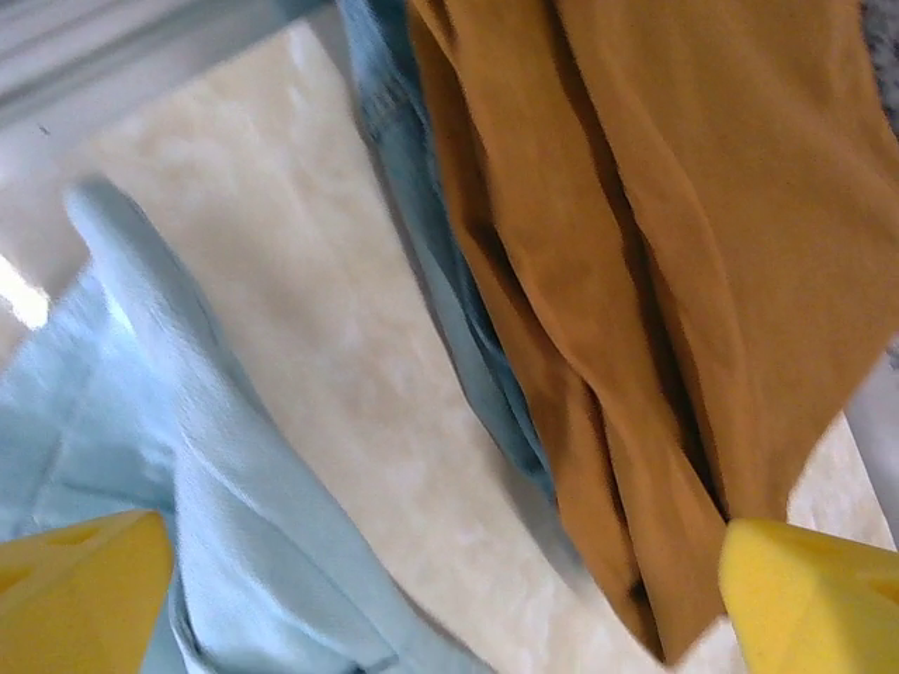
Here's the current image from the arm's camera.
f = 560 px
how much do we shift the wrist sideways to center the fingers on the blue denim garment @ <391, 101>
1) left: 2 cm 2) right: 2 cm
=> 1)
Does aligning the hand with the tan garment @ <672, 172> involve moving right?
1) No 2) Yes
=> 2)
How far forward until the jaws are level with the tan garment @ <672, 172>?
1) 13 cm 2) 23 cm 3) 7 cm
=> 1)
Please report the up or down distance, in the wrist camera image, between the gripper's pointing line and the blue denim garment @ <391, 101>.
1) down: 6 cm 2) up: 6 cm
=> 2)
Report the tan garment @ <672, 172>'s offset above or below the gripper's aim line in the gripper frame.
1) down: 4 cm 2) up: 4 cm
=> 2)
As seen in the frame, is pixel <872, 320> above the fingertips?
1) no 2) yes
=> 2)
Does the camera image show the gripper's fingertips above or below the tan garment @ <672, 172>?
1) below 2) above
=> 1)
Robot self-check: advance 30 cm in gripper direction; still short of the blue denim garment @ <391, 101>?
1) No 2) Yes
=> 1)
